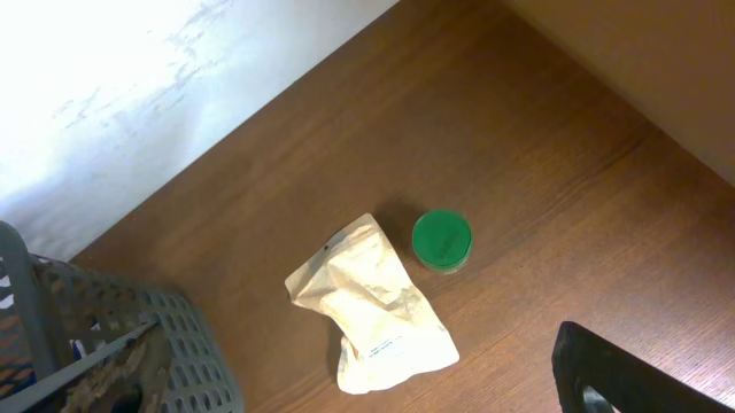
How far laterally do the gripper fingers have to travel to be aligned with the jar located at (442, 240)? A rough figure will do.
9 cm to the right.
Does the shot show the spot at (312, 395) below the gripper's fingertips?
Yes.
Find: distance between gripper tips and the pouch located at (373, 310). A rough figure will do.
About 37 cm.
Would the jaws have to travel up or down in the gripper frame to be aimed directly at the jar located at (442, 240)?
Down.
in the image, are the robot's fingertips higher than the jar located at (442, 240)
No.
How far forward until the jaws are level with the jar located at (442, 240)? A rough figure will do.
About 29 cm.
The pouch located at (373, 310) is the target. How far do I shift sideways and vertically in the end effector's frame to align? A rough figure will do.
1 cm to the right, 23 cm down.
